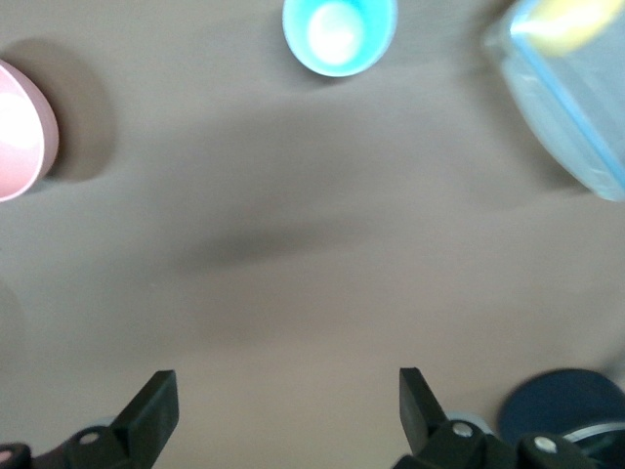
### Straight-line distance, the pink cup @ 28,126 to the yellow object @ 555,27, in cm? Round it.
47 centimeters

